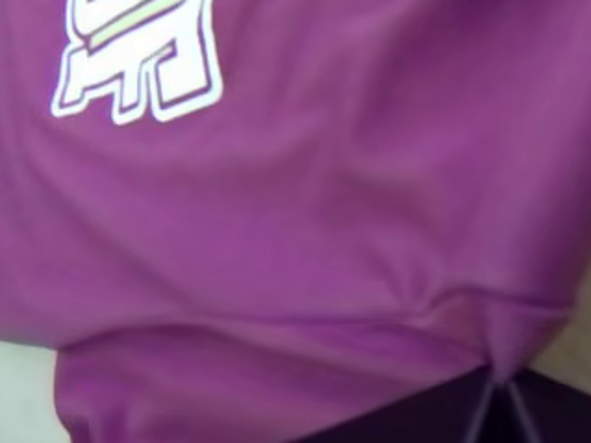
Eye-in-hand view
nearer of the spot at (286, 416) and the shirt at (358, 162) = The shirt at (358, 162)
shallower of the spot at (388, 314) and the spot at (219, 130) = The spot at (388, 314)
direct distance the shirt at (358, 162)–the spot at (286, 416) = 70 mm
farther of the spot at (243, 152) and the spot at (499, 247) = The spot at (243, 152)
lens-to-spot at (182, 12) distance = 187 mm
camera-to-spot at (162, 147) distance = 189 mm
